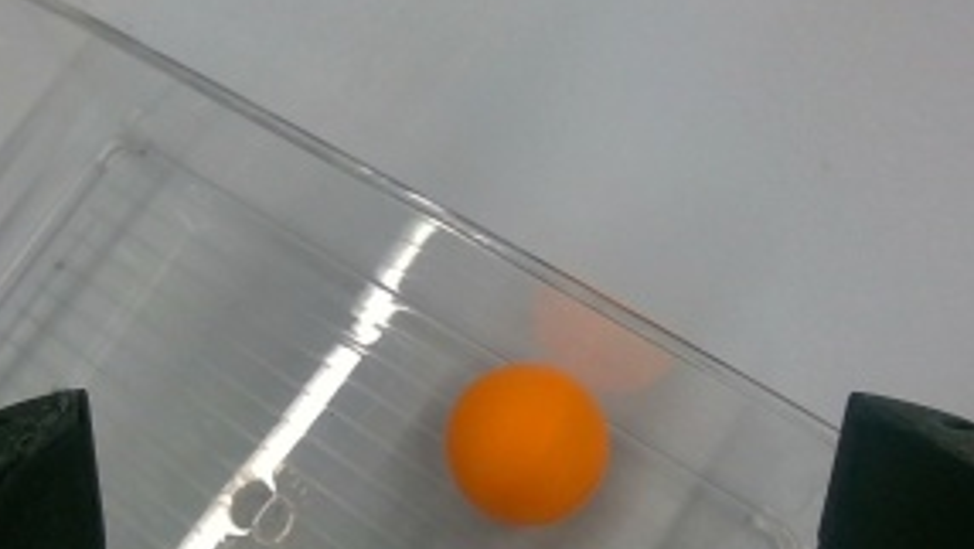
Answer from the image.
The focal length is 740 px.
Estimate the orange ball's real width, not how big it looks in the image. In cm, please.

3.8 centimeters

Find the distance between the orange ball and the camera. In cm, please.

17.3 centimeters

